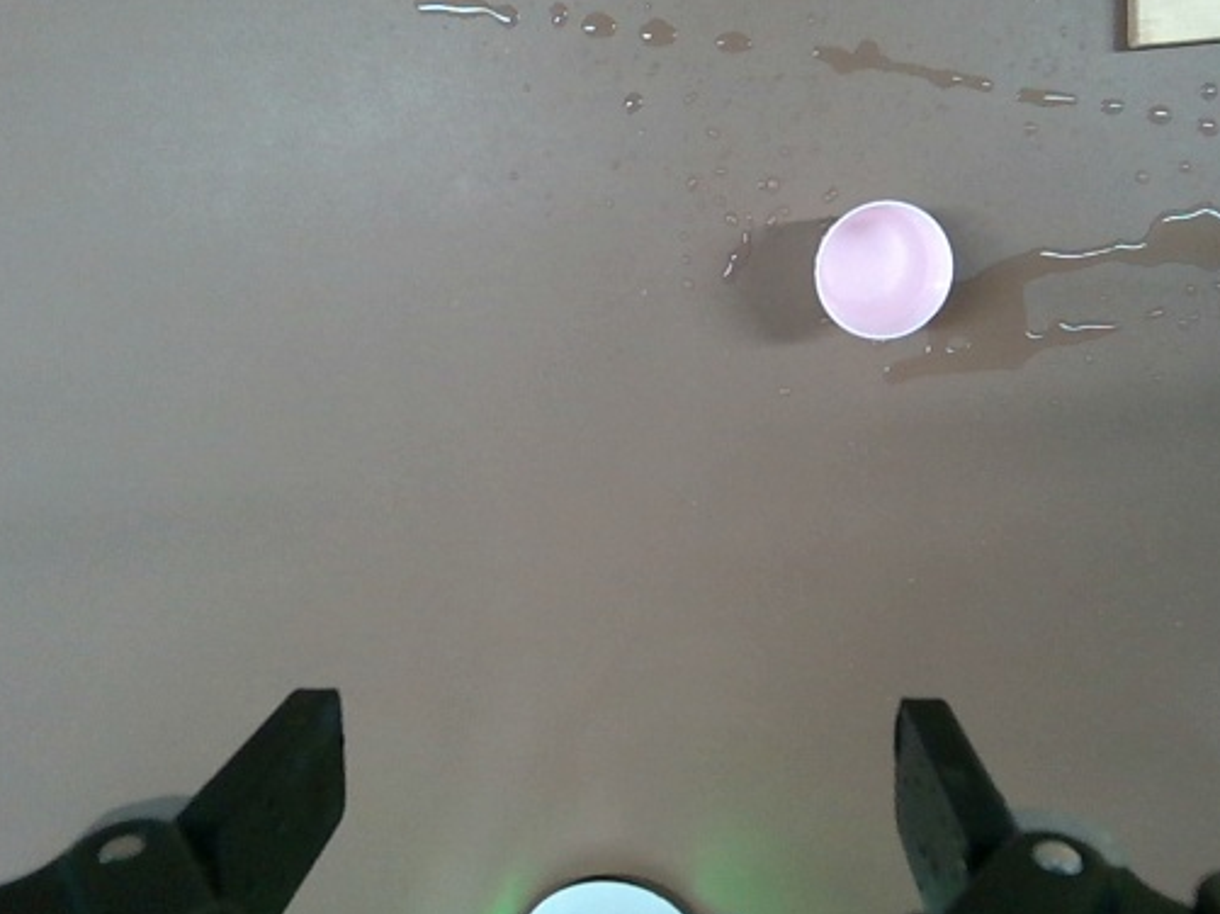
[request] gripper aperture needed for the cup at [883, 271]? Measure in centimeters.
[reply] 8.2 cm
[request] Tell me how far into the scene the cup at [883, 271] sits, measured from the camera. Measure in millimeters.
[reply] 572 mm
